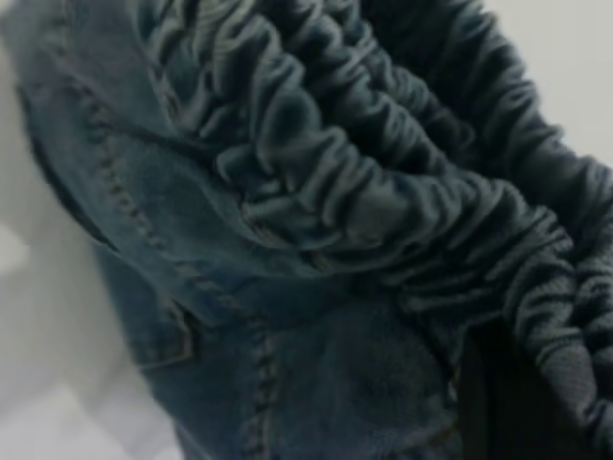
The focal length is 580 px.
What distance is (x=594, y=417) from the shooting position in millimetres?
99

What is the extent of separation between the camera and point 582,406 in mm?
102

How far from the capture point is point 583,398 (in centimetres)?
10.2

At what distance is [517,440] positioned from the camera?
0.084 metres
